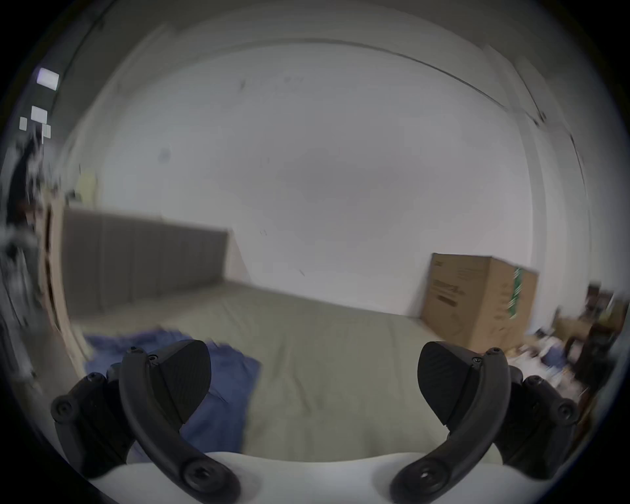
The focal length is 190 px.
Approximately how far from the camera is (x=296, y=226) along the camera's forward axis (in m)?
1.198

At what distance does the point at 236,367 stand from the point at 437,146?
5.378 ft

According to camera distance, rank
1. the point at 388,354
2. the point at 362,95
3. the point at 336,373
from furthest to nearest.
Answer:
the point at 362,95 → the point at 388,354 → the point at 336,373

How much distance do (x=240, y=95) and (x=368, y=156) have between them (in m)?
1.253

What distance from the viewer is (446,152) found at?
39.21 inches

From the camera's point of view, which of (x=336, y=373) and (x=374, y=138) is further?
(x=374, y=138)

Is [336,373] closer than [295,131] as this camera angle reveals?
Yes

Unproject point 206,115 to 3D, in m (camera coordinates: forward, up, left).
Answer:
(1.208, 1.256, 0.995)

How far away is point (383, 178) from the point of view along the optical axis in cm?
108.2

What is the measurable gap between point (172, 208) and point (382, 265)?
172.2 cm

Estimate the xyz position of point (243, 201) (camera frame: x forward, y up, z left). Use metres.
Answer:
(1.239, 0.364, 0.515)

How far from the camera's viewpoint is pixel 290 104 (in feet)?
3.629

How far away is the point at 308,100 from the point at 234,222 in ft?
3.498

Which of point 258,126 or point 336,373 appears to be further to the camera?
point 258,126

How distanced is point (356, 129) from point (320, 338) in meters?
1.268

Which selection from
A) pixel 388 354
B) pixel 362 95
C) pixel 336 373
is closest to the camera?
pixel 336 373

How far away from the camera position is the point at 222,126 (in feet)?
3.940

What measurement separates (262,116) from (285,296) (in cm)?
136.3

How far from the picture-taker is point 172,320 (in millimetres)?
546

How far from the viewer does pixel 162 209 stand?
127.1 cm

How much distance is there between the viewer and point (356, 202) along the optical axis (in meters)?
1.124

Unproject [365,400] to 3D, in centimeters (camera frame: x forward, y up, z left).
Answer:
(38.9, -40.1, -13.5)

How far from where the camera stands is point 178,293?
2.609 ft
